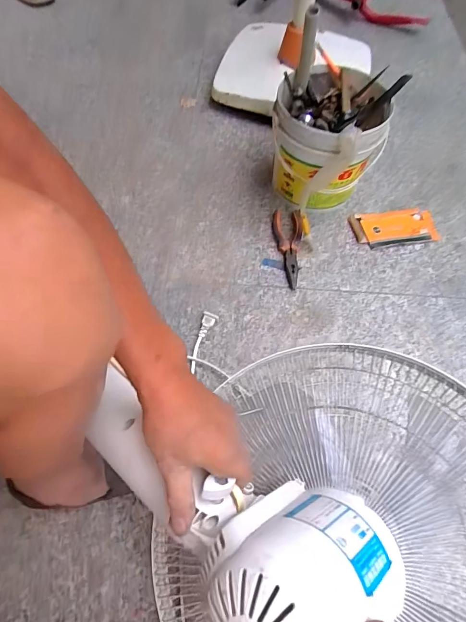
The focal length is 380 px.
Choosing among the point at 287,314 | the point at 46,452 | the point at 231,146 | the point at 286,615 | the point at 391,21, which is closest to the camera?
the point at 286,615

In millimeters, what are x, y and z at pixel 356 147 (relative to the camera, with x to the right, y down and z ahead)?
(195, -259, 601)

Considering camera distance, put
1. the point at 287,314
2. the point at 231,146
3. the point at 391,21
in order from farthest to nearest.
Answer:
the point at 391,21 > the point at 231,146 > the point at 287,314

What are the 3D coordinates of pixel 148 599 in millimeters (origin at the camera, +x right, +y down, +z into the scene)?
(-104, 355, 468)

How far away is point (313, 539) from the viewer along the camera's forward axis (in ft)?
0.853

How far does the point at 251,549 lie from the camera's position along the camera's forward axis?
248mm

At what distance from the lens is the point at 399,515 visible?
0.415m

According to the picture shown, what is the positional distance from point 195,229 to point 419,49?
0.794 meters

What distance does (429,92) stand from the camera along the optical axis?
932mm

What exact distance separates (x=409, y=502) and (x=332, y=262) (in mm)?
421

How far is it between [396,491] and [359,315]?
306 mm

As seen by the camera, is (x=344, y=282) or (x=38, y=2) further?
(x=38, y=2)

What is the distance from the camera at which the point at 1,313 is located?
13.9 centimetres

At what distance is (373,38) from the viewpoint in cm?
98.7

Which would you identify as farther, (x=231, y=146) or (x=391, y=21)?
(x=391, y=21)

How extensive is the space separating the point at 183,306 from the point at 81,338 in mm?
489

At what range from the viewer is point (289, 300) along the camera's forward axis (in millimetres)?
671

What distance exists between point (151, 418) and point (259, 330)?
36.7cm

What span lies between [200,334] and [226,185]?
347 millimetres

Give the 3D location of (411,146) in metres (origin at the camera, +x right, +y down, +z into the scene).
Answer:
(0.397, -0.364, 0.842)

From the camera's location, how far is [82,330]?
16.9cm

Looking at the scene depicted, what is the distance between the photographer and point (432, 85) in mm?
941

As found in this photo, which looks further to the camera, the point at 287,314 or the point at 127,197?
the point at 127,197
